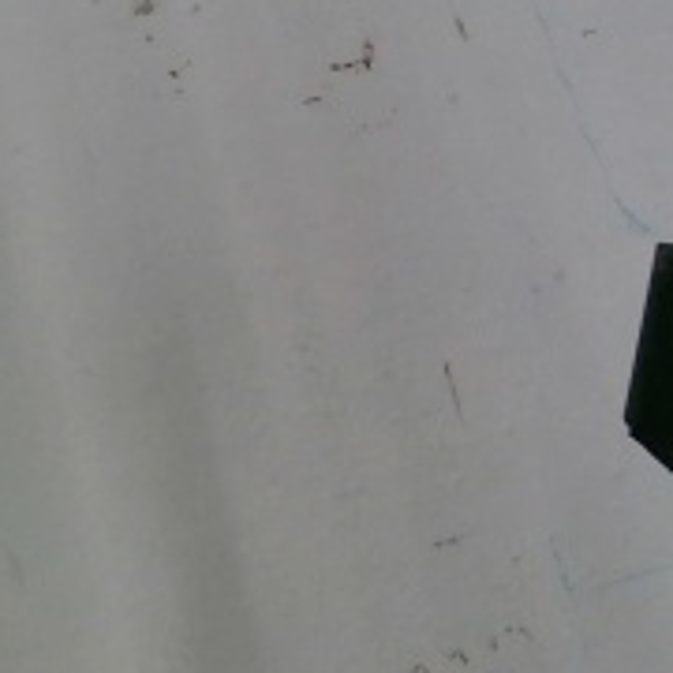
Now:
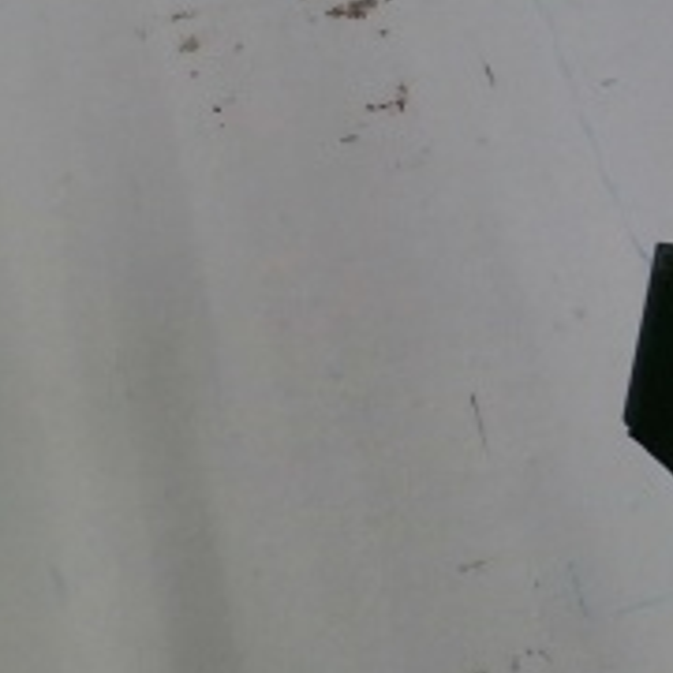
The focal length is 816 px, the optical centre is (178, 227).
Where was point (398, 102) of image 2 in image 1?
[364, 61]
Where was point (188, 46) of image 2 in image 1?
[143, 10]
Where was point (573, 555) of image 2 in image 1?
[554, 528]
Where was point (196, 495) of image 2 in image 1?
[156, 473]
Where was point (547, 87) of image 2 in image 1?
[523, 40]
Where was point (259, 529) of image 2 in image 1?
[222, 507]
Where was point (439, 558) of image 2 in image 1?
[411, 534]
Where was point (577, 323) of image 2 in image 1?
[557, 286]
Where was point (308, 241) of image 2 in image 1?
[270, 208]
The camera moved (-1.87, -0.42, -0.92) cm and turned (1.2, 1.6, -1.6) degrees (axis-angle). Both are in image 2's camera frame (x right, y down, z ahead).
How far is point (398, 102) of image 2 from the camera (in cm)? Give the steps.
Same point in image 1: (364, 61)
Lens distortion: small
Corrected for the turn = (364, 61) rotated by (-1.2, -1.6, 1.6) degrees = (344, 85)
Disparity in x = 344 - 398 = -54 px
Pixels from centre = 344 - 178 = 166 px
Depth = (focal length * move right - pixels from centre * move ahead) / disparity = (816 * (-1.87) - 166 * (-0.92)) / (-54) = (-1525.92 - (-152.72)) / (-54) = -1373.2 / (-54) = 25.4 cm
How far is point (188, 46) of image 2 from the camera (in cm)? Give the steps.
Same point in image 1: (143, 10)
Lens distortion: small
Corrected for the turn = (143, 10) rotated by (-1.2, -1.6, 1.6) degrees = (126, 27)
Disparity in x = 126 - 188 = -62 px
Pixels from centre = 126 - 178 = -52 px
Depth = (focal length * move right - pixels from centre * move ahead) / disparity = (816 * (-1.87) - (-52) * (-0.92)) / (-62) = (-1525.92 - 47.84) / (-62) = -1573.76 / (-62) = 25.4 cm
